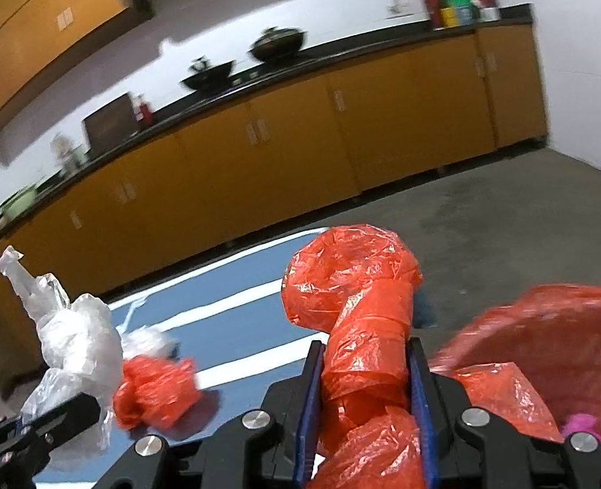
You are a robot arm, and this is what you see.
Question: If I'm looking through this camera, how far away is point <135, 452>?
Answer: 6.7 centimetres.

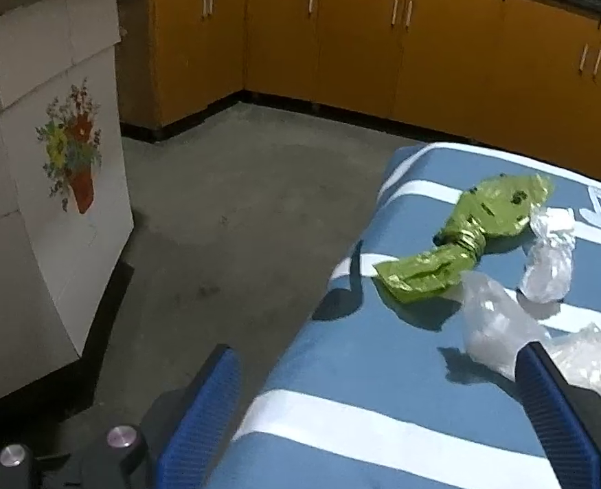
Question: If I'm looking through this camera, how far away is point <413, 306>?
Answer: 26.3 centimetres.

